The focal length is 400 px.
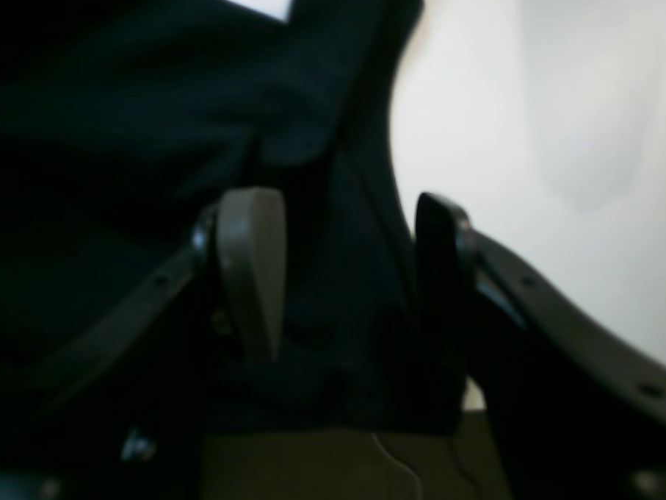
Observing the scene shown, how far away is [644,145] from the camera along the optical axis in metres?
0.198

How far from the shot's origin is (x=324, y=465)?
35.66 inches

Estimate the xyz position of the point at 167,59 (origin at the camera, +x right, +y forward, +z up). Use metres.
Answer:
(-0.070, 0.172, 0.080)

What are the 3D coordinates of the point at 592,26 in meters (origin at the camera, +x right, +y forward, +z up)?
(0.132, 0.199, 0.114)

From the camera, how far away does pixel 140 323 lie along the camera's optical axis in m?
0.069

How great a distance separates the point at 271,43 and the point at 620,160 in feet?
0.583

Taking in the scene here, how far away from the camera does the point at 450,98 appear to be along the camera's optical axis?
0.611ft

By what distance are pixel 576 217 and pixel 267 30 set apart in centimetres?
16.7

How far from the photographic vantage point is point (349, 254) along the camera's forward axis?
173 mm

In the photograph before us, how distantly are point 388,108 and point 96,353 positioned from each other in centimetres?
15.5

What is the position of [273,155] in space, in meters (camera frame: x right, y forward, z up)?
(-0.025, 0.171, 0.040)

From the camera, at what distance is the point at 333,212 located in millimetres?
175

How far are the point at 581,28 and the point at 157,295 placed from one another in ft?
0.767

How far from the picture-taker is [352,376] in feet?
0.533

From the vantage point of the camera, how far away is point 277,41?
17.7 cm

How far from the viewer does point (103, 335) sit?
66 mm

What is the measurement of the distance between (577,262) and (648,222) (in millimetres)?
46

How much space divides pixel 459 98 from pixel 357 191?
0.221ft
